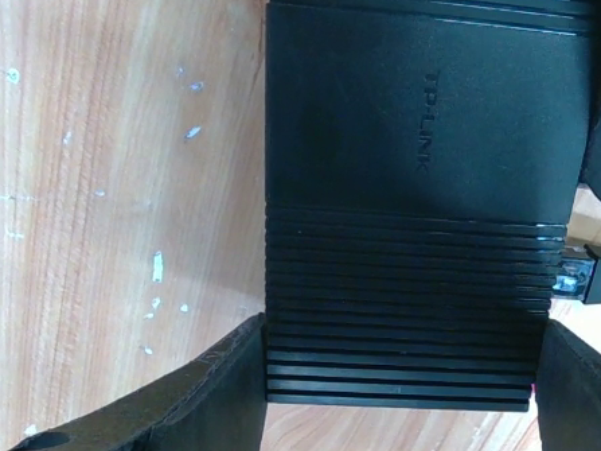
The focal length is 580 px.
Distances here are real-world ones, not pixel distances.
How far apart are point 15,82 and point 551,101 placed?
118mm

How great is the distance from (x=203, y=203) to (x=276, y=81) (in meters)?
0.050

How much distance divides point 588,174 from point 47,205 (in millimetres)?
129

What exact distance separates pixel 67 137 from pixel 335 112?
0.071 metres

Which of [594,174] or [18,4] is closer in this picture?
[594,174]

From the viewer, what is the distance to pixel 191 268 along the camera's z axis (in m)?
0.160

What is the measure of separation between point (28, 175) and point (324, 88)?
83 millimetres

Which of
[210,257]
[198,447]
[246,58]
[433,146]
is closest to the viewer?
[198,447]

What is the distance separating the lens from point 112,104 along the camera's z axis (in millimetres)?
146

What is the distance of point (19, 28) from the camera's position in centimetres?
14.2

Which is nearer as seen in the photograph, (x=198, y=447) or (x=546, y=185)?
(x=198, y=447)

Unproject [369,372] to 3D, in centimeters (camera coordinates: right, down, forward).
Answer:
(1.6, 3.4, 13.4)

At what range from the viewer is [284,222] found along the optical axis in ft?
0.403

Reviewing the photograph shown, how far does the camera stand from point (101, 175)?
6.03 inches

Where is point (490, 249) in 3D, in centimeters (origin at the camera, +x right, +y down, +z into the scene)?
(4.1, 0.5, 12.0)

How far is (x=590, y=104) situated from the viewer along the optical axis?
0.107m

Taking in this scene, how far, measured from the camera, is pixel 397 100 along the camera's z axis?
0.111m

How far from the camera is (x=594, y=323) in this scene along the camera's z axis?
15.4cm

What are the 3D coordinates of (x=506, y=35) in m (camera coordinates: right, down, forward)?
(0.038, -0.035, 0.104)

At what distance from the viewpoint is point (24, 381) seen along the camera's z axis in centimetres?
17.9

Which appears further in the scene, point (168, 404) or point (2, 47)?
point (2, 47)

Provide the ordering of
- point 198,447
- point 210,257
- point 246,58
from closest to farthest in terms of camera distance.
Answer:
1. point 198,447
2. point 246,58
3. point 210,257

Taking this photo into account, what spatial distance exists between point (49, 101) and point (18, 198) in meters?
0.027
